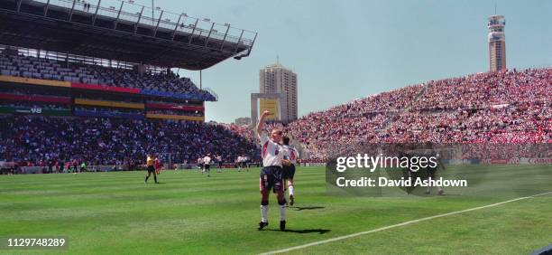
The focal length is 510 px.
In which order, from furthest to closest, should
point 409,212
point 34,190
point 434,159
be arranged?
1. point 34,190
2. point 434,159
3. point 409,212

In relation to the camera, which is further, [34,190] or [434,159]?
[34,190]

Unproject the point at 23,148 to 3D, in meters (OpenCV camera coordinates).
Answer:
(-28.89, 2.43, 58.97)

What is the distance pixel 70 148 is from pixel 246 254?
196 feet

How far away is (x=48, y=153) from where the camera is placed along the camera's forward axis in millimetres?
60438

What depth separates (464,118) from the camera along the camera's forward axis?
74.9 metres

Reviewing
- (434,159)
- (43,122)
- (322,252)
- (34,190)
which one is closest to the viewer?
(322,252)

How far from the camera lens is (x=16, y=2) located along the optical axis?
58.2 metres

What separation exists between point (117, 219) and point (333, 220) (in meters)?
5.46

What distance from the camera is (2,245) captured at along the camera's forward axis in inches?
371

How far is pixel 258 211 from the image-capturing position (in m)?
14.5

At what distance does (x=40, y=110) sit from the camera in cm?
6650

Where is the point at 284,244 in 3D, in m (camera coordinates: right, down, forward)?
(0.15, 2.10, 9.26)

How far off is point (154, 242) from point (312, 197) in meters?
10.1

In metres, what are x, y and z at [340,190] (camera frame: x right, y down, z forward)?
(2.62, 2.55, 20.91)

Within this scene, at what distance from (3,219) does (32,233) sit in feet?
10.3

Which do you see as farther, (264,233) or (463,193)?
(463,193)

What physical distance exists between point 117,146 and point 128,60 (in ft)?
57.3

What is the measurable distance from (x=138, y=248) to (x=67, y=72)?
67812 mm

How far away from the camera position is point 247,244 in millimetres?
9258

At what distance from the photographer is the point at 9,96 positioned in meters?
63.2

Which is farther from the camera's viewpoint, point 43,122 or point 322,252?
point 43,122

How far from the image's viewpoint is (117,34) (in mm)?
67125
